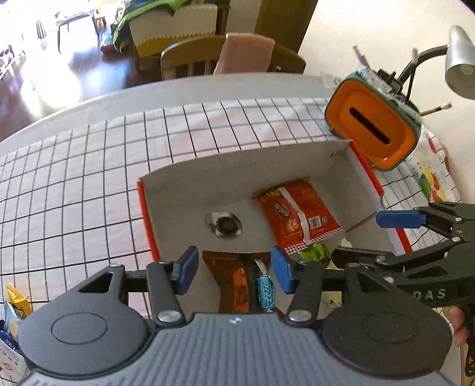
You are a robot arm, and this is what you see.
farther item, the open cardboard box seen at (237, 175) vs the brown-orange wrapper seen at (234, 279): open cardboard box
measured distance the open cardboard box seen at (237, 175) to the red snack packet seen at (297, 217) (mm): 91
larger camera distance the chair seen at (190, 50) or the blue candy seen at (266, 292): chair
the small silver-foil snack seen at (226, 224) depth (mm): 291
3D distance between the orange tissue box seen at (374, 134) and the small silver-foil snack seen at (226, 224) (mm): 321
